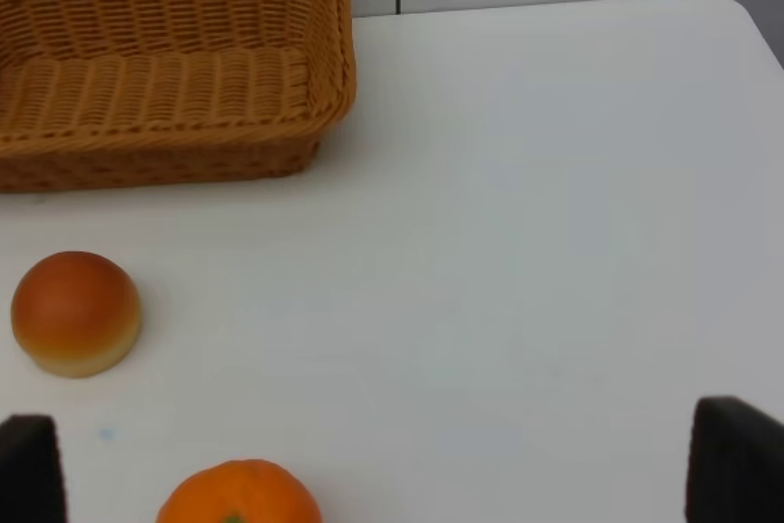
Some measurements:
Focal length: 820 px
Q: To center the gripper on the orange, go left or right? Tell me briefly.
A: The orange is positioned to the gripper's left.
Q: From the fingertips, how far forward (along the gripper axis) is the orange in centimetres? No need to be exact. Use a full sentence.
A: Ignoring sideways offset, the orange is ahead of the fingertips along the gripper's pointing direction by 16 centimetres.
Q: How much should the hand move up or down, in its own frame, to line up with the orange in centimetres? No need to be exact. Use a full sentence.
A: According to the wrist camera, the orange sits relative to the claw's center line at 15 centimetres down.
